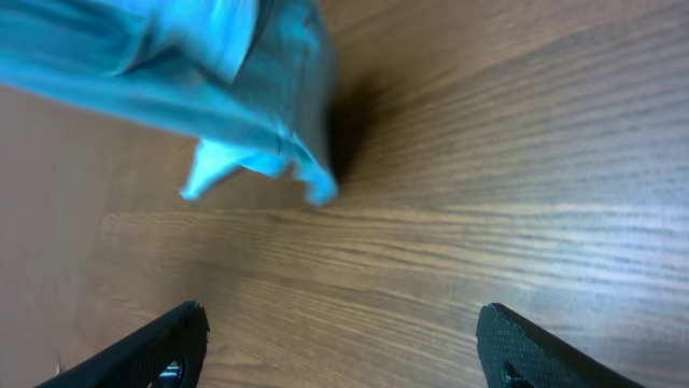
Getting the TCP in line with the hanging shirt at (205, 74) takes 3.4 in to the left and 1.9 in up.
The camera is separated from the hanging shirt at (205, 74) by 8.5 in.
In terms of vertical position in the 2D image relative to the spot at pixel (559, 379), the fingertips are further up.
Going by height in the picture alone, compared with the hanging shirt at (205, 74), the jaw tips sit lower.
